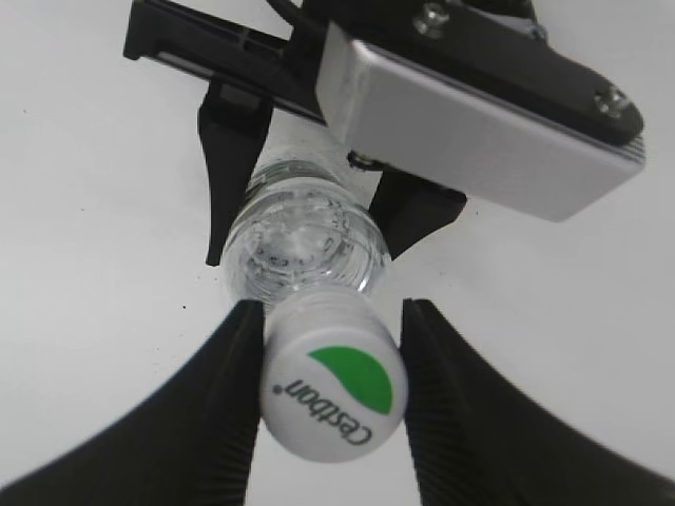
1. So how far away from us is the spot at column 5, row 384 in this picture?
271 millimetres
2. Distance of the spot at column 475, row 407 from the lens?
77 millimetres
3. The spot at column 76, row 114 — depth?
249 millimetres
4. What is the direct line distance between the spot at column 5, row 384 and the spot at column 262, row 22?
227 millimetres
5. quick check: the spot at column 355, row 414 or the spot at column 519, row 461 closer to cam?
the spot at column 519, row 461
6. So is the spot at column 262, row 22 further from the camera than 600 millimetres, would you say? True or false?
false
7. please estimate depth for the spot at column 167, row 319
275 millimetres
